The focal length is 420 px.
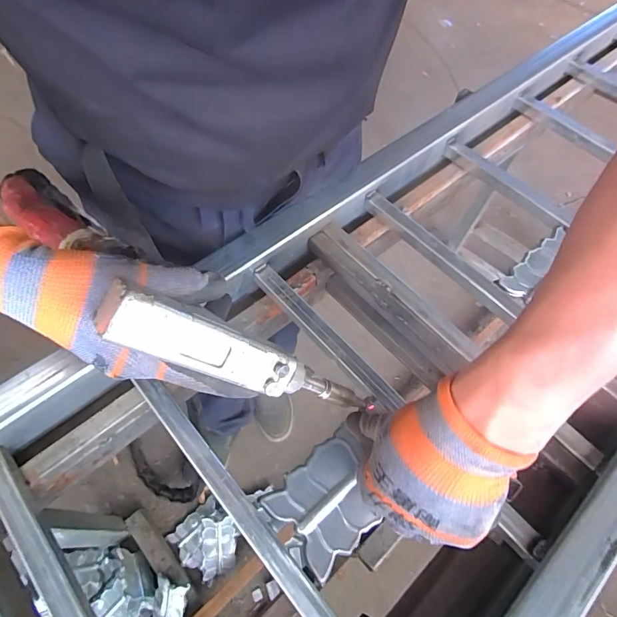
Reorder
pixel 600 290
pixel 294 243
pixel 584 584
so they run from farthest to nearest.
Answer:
pixel 294 243, pixel 584 584, pixel 600 290

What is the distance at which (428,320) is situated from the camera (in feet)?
1.462

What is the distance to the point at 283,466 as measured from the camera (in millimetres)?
1164

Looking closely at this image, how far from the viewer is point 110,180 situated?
382 millimetres

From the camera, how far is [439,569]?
0.386m

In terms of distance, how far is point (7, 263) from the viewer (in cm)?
24.8

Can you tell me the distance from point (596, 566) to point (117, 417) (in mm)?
426

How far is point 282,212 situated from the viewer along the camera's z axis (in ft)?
1.584

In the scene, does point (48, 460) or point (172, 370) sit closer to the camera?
point (172, 370)

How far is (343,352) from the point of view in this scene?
1.390 ft

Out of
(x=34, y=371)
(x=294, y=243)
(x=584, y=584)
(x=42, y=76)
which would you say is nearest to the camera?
(x=42, y=76)

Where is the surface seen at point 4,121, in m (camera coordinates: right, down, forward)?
(-1.535, -0.945, 2.111)

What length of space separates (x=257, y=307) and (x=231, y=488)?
195 millimetres

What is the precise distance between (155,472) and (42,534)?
0.730 metres

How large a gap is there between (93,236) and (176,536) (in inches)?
38.36

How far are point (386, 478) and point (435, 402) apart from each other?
6.5 centimetres

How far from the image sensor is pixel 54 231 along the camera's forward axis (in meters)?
0.368

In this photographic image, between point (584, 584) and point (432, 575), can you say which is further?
point (432, 575)

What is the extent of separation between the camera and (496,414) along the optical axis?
24.5 centimetres

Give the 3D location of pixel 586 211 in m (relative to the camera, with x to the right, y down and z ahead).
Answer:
(0.159, -0.056, 0.240)

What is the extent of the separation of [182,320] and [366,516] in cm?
23.3

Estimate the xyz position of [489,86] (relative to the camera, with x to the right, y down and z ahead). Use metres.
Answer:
(0.286, -0.350, 0.660)

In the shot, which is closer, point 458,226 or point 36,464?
point 36,464
